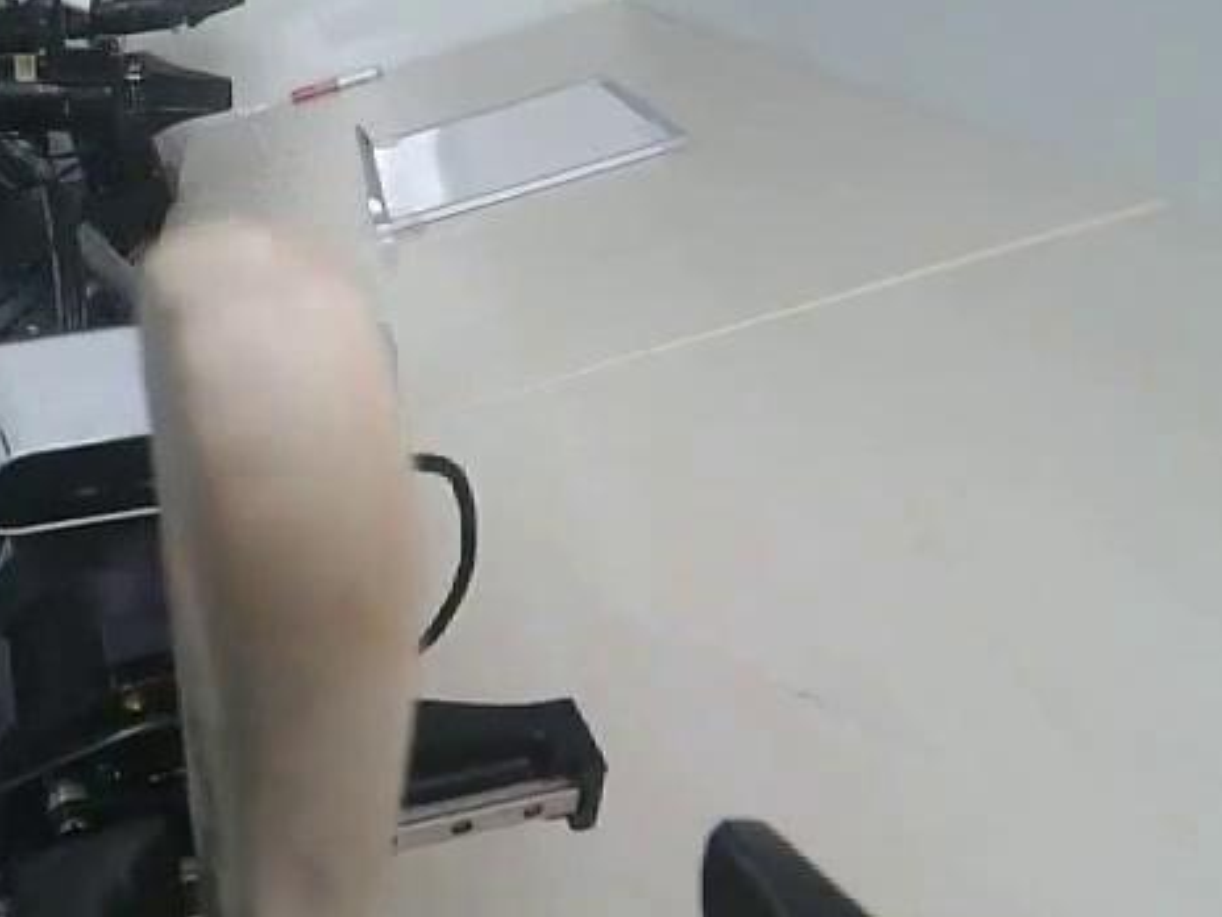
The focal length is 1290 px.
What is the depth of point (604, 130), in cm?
131.4
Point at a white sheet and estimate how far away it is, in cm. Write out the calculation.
Position in the image: (520, 143)
Edge pixels: (367, 183), (660, 118)
Span in the image = √((660 − 367)² + (183 − 118)²) = 300 px
True span ≈ 31.4 cm
Depth = focal length × true span / span in the image = 1290 × 31.4 / 300 = 135.0 cm
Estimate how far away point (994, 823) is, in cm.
40.9
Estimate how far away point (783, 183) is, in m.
1.004
